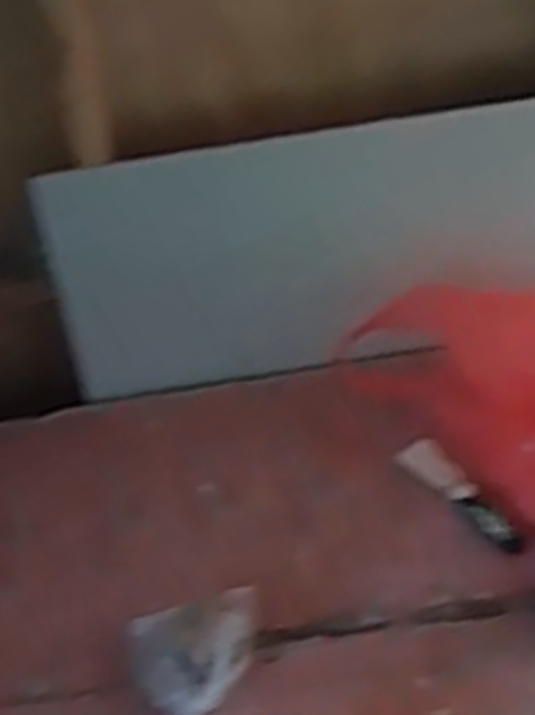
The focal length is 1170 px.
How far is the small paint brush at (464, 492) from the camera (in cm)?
141.4
